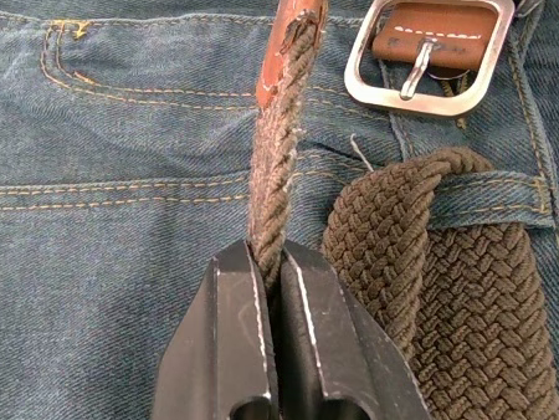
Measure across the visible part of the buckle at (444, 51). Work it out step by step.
Actual size: about 4.2 cm
Opposite edges: (355, 39), (497, 58)
Size in pixels = sqrt((497 - 355)^2 + (58 - 39)^2) = 143 px
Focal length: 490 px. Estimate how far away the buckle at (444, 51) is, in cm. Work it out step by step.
Depth = focal length * actual size / size in pixels = 490 * 4.2 / 143 = 14.4 cm
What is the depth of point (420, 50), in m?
0.145
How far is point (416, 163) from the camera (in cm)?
12.3
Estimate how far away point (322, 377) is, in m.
0.061
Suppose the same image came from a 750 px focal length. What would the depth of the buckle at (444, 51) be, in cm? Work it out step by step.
Depth = focal length * actual size / size in pixels = 750 * 4.2 / 143 = 22.0 cm
